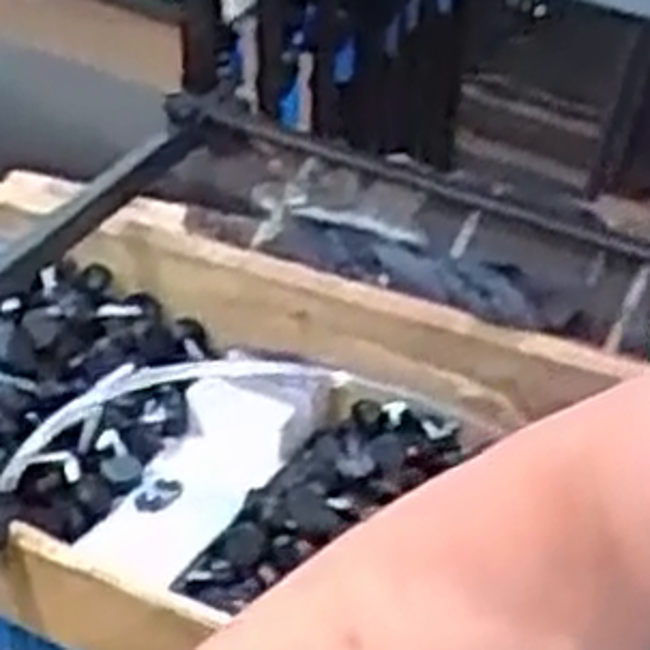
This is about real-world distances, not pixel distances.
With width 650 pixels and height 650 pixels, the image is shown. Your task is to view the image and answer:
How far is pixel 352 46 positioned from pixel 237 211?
35.2cm

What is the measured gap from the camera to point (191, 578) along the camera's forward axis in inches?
39.26

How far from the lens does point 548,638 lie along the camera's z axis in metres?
0.488

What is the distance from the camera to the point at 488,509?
1.656ft

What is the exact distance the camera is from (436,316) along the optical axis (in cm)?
113.4

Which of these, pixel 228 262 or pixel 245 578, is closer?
pixel 245 578

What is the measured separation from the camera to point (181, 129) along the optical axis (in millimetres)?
1232

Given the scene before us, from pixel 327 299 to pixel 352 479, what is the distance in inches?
5.84

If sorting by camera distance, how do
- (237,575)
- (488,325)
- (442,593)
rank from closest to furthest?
(442,593) → (237,575) → (488,325)

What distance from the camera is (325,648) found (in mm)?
472

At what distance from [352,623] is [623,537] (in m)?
0.090

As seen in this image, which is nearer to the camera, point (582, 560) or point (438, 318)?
point (582, 560)

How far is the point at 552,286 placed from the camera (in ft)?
3.867

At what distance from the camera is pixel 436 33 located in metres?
1.629

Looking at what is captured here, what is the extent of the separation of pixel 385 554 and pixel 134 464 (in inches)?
23.71

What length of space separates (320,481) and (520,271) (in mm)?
248

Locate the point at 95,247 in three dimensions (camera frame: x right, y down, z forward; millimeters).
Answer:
(-176, -59, 1188)

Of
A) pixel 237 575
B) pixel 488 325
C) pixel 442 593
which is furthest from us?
pixel 488 325

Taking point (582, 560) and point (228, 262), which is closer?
point (582, 560)

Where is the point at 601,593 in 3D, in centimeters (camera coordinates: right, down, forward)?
(8.8, 8.6, 48.7)

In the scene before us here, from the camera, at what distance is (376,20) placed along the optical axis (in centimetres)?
155.0

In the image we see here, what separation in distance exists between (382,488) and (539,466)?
555 millimetres

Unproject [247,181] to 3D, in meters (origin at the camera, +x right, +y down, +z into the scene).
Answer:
(-0.063, -0.115, 1.260)
